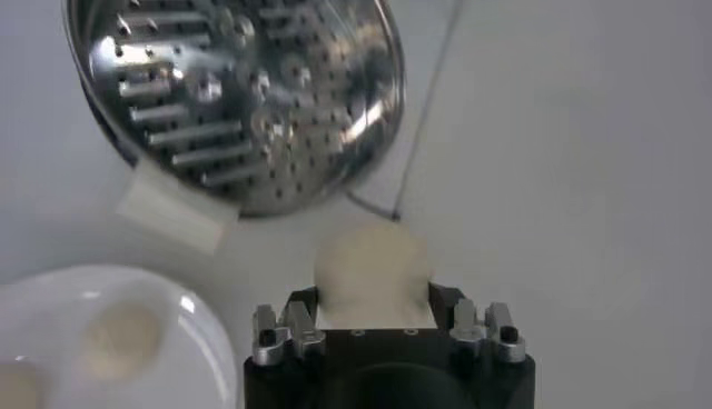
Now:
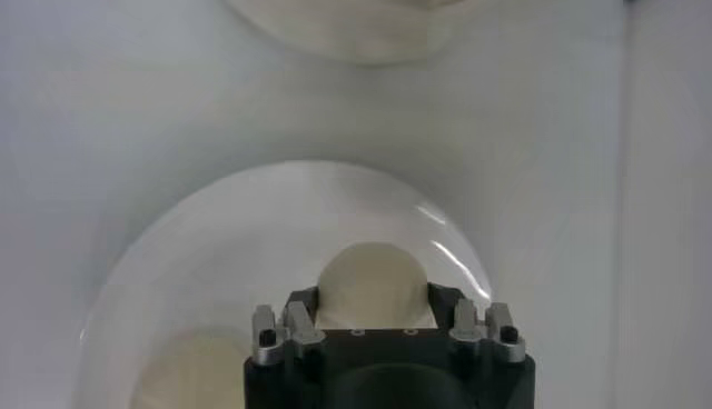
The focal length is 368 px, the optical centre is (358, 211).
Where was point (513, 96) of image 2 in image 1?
[298, 255]
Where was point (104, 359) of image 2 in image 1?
out of view
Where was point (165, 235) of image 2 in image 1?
[13, 291]
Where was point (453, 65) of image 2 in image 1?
[264, 227]
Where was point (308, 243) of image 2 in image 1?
[119, 318]
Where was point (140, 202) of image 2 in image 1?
[5, 263]
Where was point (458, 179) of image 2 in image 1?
[244, 299]
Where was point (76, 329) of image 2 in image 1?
out of view
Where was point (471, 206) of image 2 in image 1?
[247, 318]
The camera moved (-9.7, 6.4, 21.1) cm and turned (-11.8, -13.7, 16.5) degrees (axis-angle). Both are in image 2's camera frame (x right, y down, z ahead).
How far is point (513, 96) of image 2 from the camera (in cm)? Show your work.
Match in image 1: (298, 255)
Lens distortion: small
With the camera's turn undone = (298, 255) rotated by (11.8, 13.7, -16.5) degrees = (390, 182)
Parallax in x = 390 - 513 = -123 px
Pixels from centre = 390 - 358 = 32 px
Depth = (focal length × move right - pixels from centre × move ahead) / parallax = (368 × (-9.7) - 32 × 21.1) / (-123) = (-3569.6 - 675.2) / (-123) = -4244.8 / (-123) = 34.5 cm
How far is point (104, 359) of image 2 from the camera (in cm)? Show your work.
Match in image 1: out of view, so can't triangulate
Depth ≈ 24.1 cm
